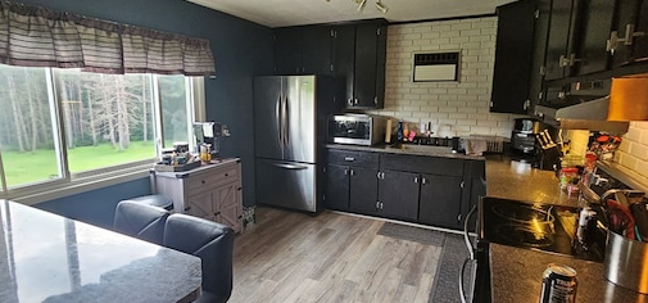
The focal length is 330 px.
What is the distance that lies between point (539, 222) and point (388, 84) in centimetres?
278

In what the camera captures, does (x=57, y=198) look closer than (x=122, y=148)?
Yes

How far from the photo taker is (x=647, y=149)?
5.40ft

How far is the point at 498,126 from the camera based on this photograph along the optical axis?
3.75 meters

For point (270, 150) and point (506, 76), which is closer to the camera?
point (506, 76)

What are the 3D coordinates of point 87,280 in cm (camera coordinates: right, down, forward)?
(-73, 40, 101)

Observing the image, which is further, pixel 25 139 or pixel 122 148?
pixel 122 148

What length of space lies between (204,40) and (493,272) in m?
3.05

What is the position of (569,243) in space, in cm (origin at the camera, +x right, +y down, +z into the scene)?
(104, 39, 145)

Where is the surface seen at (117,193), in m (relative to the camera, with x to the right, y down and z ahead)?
(-1.66, 0.33, 2.61)

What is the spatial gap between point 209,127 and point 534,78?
2.90 m

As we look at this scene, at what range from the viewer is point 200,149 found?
3.17 m

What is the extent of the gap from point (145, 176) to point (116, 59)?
0.99 meters

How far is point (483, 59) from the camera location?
3.67m

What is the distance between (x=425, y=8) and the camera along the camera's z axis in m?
3.31

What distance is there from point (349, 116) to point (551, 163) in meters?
1.96

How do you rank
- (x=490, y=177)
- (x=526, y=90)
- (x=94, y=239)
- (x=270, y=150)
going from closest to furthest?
(x=94, y=239)
(x=490, y=177)
(x=526, y=90)
(x=270, y=150)

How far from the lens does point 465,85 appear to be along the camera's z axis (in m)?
3.81

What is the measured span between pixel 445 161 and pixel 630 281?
8.05ft

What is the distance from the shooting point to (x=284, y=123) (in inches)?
153

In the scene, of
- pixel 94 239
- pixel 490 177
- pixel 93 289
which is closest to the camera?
pixel 93 289

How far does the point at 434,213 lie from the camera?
3.64 meters

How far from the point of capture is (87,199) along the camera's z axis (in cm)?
239
